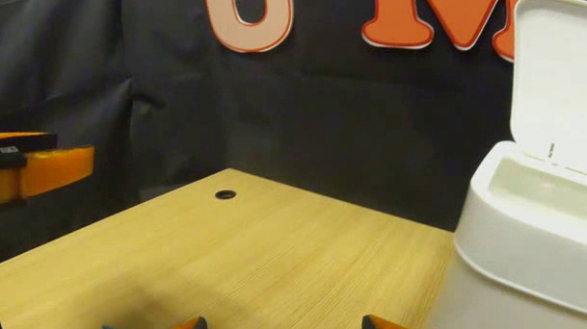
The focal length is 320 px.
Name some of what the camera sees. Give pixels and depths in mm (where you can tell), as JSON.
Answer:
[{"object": "table", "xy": [258, 270], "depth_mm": 437}, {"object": "bin", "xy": [557, 290]}]

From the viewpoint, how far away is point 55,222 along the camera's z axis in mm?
789

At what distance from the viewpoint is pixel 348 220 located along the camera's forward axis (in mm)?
587

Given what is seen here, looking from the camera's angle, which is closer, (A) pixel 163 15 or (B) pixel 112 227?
(B) pixel 112 227

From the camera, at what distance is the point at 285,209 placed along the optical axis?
0.630 metres

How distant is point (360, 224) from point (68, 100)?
0.833 metres

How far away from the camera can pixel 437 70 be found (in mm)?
448

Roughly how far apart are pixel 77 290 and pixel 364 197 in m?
0.575

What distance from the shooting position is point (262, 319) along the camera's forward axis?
1.120ft

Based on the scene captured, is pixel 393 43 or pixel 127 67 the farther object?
pixel 127 67

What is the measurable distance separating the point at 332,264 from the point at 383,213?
218mm

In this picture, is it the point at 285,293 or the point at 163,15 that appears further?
the point at 163,15

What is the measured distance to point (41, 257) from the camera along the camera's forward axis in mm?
402

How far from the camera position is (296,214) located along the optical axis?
0.612m

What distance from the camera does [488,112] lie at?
423 millimetres

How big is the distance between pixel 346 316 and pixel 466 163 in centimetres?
34.3

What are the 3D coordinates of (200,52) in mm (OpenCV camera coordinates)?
(-229, -328, 712)

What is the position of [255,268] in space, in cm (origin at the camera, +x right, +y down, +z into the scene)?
(-5.7, 18.0, 44.2)
